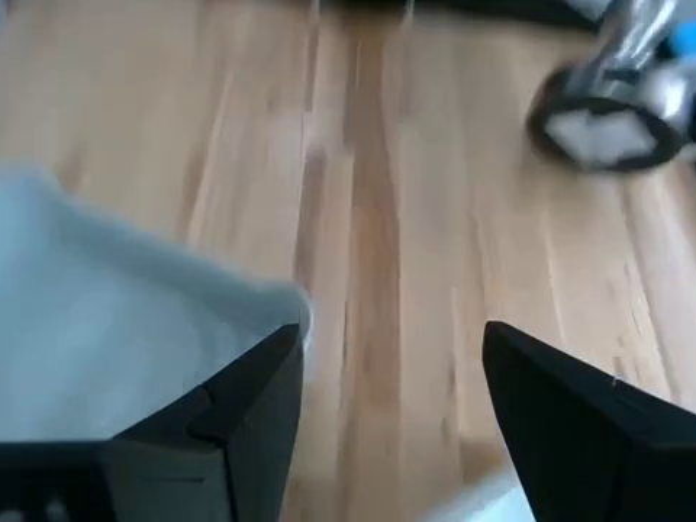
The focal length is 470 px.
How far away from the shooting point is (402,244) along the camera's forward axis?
40.2 cm

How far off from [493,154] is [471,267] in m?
0.131

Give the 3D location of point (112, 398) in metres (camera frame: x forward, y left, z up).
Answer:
(0.320, 0.160, -0.093)

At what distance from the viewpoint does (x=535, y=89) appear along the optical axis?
50.6 cm

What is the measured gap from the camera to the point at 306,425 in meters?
0.327

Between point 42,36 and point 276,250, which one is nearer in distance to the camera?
point 276,250

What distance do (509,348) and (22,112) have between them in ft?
1.572

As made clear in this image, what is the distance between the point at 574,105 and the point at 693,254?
0.197 metres

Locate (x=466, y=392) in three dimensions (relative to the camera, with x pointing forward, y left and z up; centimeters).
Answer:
(35.1, -8.9, -9.8)

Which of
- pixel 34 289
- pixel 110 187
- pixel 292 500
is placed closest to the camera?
pixel 292 500

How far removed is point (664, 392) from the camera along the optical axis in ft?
1.211

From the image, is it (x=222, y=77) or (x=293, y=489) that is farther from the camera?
(x=222, y=77)

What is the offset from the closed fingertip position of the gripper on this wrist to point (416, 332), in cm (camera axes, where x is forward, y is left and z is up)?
(25.9, -4.2, -3.7)

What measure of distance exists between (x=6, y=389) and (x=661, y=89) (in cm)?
51.2

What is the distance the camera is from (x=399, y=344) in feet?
1.187

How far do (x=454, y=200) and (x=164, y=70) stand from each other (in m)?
0.306

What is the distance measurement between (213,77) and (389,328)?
0.299 metres

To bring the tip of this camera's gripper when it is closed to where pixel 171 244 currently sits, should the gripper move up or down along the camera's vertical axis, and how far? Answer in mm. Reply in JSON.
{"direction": "up", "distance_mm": 32}

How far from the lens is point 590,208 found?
44.4 cm

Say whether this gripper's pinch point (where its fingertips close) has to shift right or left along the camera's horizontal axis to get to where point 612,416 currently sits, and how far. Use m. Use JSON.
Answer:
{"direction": "right", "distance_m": 0.024}

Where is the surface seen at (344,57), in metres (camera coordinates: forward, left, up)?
(0.494, 0.003, 0.214)

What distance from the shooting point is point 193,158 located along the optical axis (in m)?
0.416

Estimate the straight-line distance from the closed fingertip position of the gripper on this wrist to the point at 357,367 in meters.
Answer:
0.248

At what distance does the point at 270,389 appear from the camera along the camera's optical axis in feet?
0.244

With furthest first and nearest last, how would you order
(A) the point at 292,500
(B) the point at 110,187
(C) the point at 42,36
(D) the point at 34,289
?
(C) the point at 42,36 > (B) the point at 110,187 > (D) the point at 34,289 > (A) the point at 292,500

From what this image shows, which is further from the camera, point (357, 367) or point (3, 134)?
point (3, 134)

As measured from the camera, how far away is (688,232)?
0.444m
